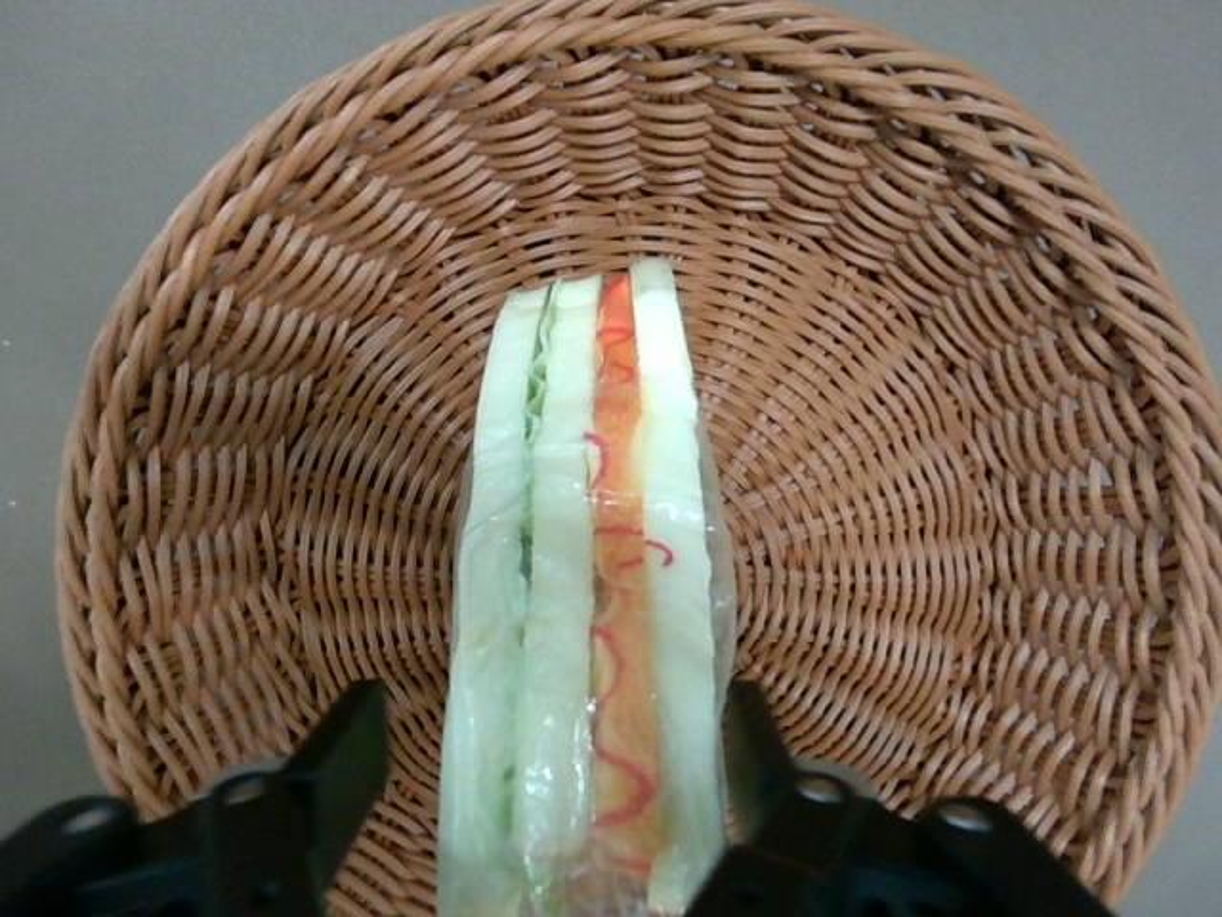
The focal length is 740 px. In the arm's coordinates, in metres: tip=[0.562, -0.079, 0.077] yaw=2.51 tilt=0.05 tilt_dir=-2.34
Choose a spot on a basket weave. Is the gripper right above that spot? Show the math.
Basket weave: at (953, 438)
Spot straight below the gripper: (561, 705)
Offset right in the picture: about 0.114 m
Offset up in the picture: about 0.054 m
Picture right, in the arm's axes = (cos(yaw), sin(yaw)) = (cos(2.51), sin(2.51)) = (-0.807, 0.590)
Picture up, in the arm's axes = (-sin(yaw), cos(yaw)) = (-0.590, -0.807)
Move = offset right * picture right + offset up * picture up = 0.114 * (-0.807, 0.590) + 0.054 * (-0.590, -0.807) = (-0.124, 0.024) m
Goal = tip + move = (0.562, -0.079) + (-0.124, 0.024) = (0.438, -0.055) m
Length of the move = sqrt((-0.124)^2 + 0.024^2) = 0.126 m
Lined up (within 0.02 m)? 0.126 >= 0.02, so no
